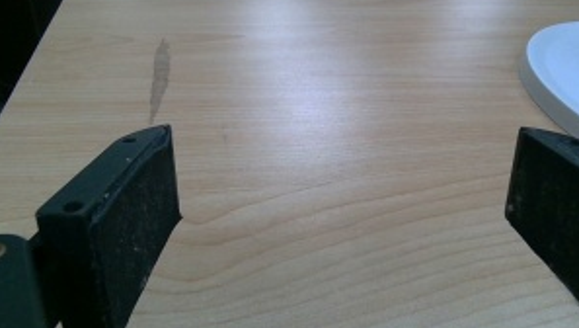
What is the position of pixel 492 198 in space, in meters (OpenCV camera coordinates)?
(0.089, 0.015, 0.184)

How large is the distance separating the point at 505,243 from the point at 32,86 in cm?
24.1

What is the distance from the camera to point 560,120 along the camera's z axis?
22.9 centimetres

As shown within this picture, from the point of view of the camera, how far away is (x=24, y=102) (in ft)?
0.707

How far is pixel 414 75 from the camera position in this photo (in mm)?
262

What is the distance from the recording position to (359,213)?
17.3 cm

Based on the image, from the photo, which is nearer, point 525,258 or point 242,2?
point 525,258

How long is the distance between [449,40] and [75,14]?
27.0 centimetres

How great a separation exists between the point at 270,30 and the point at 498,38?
17.4cm

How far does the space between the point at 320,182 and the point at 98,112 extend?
11.8 cm

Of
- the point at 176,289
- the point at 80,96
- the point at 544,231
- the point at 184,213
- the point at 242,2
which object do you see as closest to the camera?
the point at 544,231

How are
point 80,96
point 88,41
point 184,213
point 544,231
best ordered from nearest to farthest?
1. point 544,231
2. point 184,213
3. point 80,96
4. point 88,41

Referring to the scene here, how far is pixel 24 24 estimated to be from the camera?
43.81 inches

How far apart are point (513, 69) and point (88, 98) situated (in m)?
0.263

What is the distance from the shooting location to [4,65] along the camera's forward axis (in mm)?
1174

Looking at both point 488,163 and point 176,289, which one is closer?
point 176,289

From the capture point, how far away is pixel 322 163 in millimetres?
195

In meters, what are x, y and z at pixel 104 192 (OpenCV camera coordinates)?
(-0.031, 0.005, 0.072)

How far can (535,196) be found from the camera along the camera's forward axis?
9.4 cm

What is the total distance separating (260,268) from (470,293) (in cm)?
7.4

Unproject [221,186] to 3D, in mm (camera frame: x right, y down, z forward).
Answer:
(-29, 9, 180)

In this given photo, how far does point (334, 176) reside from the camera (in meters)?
0.189

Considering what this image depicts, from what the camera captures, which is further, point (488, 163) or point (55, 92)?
point (55, 92)
